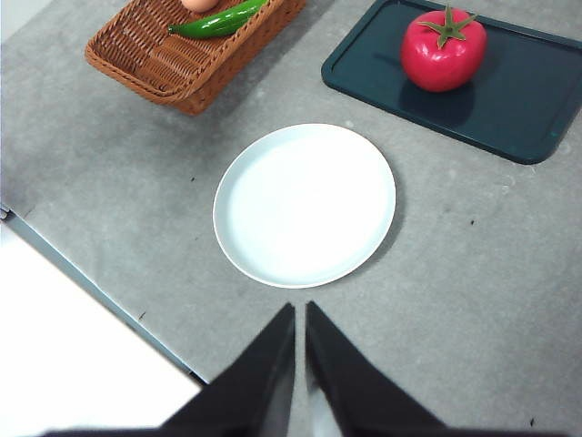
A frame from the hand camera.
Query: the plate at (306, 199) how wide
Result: approximately 7 inches
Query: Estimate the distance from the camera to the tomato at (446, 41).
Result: approximately 16 inches
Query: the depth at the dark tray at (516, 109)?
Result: approximately 17 inches
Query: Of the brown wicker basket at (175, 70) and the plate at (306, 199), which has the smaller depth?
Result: the plate
